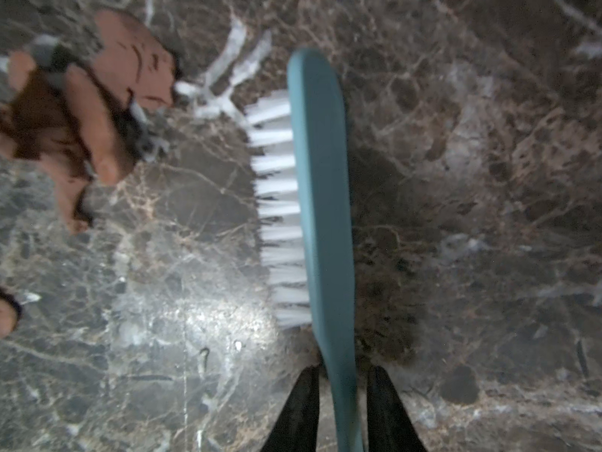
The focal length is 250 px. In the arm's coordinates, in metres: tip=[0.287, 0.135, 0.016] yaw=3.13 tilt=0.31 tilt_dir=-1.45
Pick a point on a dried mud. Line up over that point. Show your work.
Dried mud: at (80, 109)
Where the gripper would land: (340, 376)
Gap right in the picture ≈ -0.086 m
Gap up in the picture ≈ 0.088 m
Picture right, in the arm's axes = (cos(yaw), sin(yaw)) = (cos(3.13), sin(3.13)) = (-1.000, 0.012)
Picture up, in the arm's axes = (-sin(yaw), cos(yaw)) = (-0.012, -1.000)
Move = gap right × picture right + gap up × picture up = -0.086 × (-1.000, 0.012) + 0.088 × (-0.012, -1.000) = (0.085, -0.089) m
New position = tip + move = (0.287, 0.135) + (0.085, -0.089) = (0.372, 0.046) m
Distance to move = √(0.085² + (-0.089)²) = 0.123 m
Lined up before moving (within 0.02 m)? 0.123 ≥ 0.02, so no
